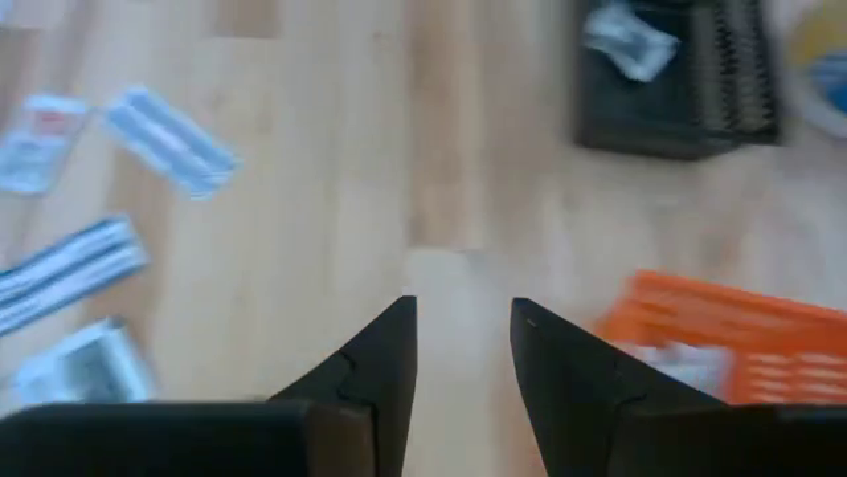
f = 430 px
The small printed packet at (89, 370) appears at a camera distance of 8.5 inches.
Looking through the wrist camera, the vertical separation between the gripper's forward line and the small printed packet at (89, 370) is 3.2 inches down.
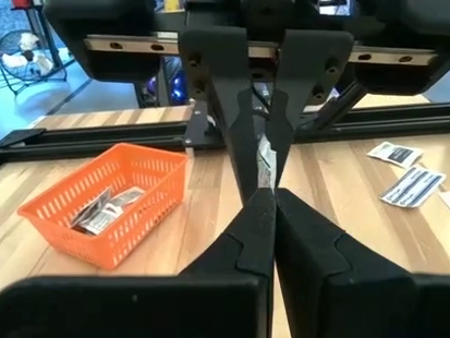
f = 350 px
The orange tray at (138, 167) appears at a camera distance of 18.6 inches.
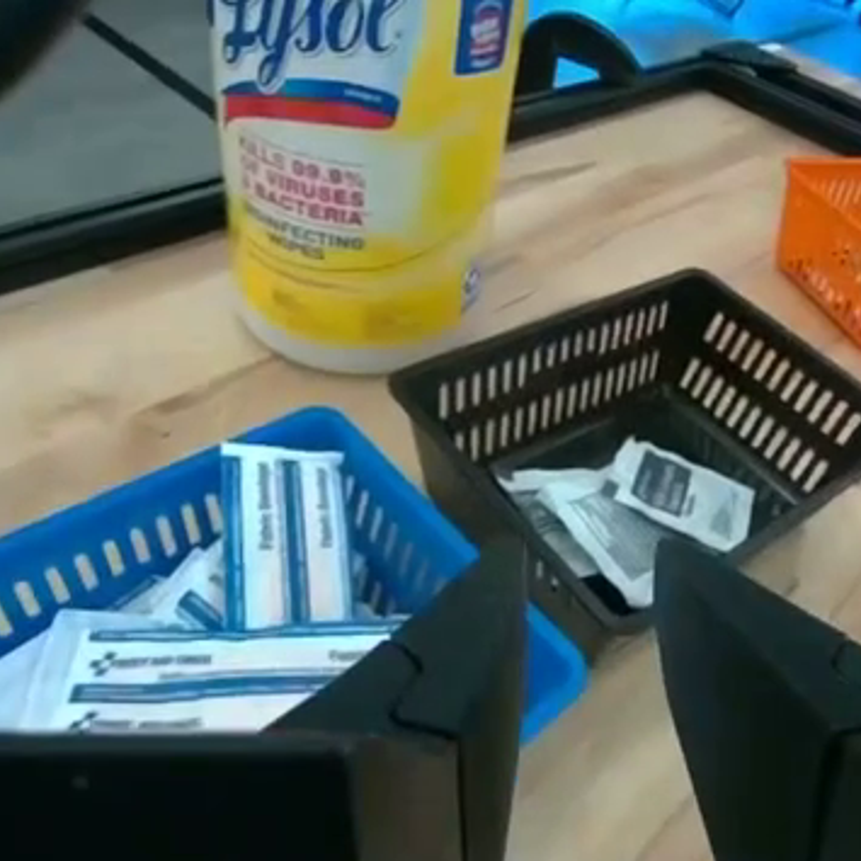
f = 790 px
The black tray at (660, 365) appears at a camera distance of 13.8 inches.
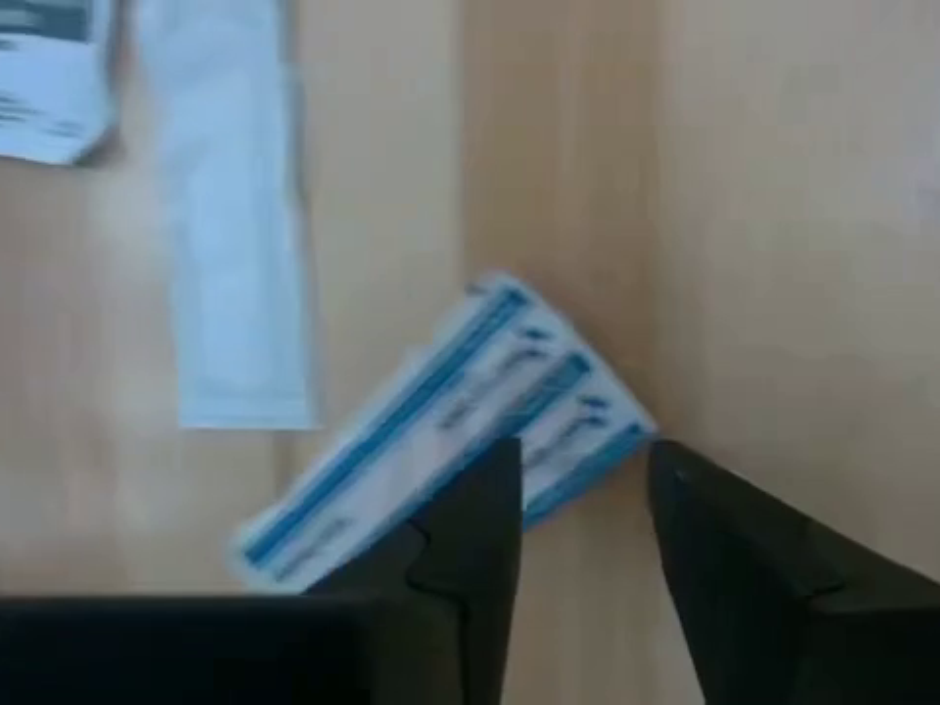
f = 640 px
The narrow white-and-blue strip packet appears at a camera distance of 4.5 inches.
